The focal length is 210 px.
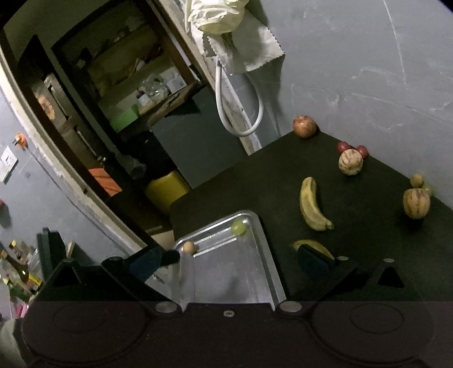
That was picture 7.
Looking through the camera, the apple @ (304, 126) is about 52.6 cm away.
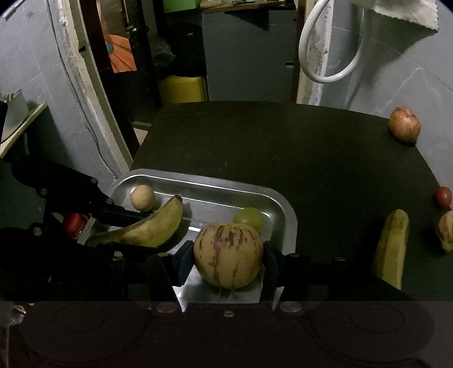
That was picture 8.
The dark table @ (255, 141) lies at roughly 28.3 cm from the camera.
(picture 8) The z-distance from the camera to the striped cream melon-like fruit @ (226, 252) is 12.1 cm.
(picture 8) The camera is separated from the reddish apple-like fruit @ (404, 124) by 25.4 cm.
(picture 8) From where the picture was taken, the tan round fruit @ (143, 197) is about 20.4 cm away.
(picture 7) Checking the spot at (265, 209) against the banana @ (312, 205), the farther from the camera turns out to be the spot at (265, 209).
